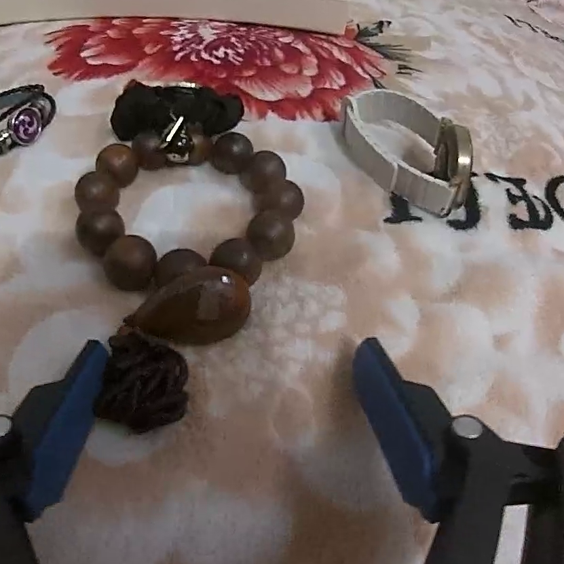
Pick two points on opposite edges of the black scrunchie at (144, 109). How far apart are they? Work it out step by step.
Real span ≈ 6.5 cm
Edges: (112, 112), (242, 104)
Apparent span = sqrt((242 - 112)^2 + (112 - 104)^2) = 130 px
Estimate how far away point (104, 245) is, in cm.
15.0
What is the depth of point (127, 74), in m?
0.252
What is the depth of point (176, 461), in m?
0.099
